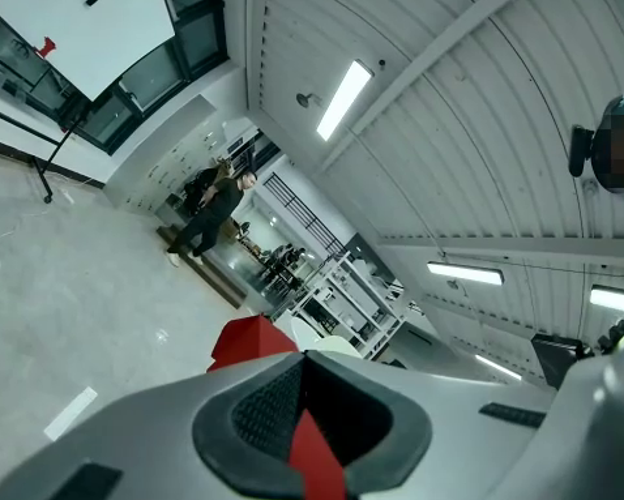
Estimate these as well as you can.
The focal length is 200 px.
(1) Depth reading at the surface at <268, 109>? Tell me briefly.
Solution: That's 3.14 m.
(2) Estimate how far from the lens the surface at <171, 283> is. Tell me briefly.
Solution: 1.84 m, roughly.
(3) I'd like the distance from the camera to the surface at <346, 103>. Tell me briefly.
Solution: Roughly 1.61 m from the viewpoint.
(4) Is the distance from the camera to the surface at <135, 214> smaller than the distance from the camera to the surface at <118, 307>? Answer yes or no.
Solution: No.
